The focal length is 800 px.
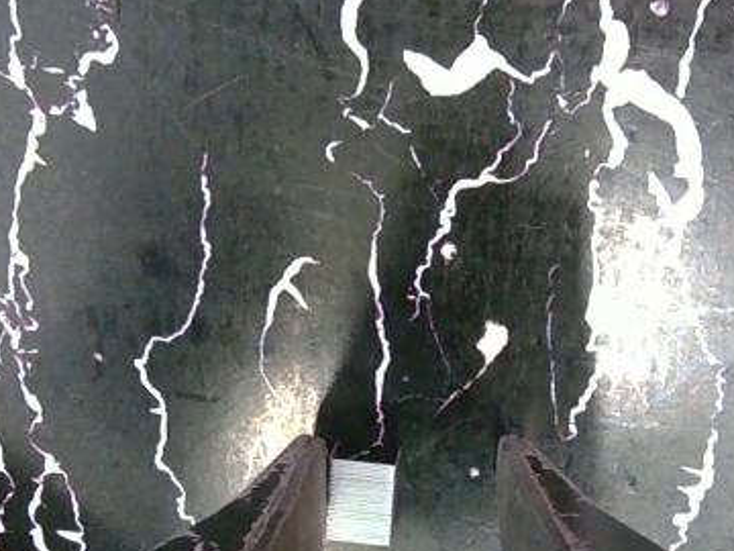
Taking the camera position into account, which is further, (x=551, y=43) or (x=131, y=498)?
(x=131, y=498)

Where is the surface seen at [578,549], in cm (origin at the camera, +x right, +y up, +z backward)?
(2.4, -3.1, -8.7)

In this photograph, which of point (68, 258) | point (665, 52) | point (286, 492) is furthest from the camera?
point (68, 258)

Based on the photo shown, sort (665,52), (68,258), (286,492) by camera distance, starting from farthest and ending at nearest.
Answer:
(68,258), (665,52), (286,492)

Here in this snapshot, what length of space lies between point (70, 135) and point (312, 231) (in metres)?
0.05

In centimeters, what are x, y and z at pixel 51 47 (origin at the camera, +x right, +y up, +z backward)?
(-5.5, 4.0, -14.9)

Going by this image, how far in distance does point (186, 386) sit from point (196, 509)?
0.03 metres

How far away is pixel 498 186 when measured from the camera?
0.14 m

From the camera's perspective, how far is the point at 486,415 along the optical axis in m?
0.15

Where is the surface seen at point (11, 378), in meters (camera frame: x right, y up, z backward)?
(-0.070, -0.021, -0.161)

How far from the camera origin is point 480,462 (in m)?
0.15

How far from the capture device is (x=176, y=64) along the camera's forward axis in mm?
147

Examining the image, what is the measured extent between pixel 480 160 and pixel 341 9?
0.04m

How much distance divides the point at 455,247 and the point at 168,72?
0.06 meters

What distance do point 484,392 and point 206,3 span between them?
0.276 feet

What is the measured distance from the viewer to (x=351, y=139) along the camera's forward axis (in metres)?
0.14

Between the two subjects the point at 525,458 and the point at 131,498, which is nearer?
the point at 525,458

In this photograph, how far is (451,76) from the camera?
0.14m

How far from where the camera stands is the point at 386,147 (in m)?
0.14

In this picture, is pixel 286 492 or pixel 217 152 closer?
pixel 286 492

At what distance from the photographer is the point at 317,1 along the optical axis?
142 mm

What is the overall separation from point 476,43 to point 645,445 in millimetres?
79

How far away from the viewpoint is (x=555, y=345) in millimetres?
144
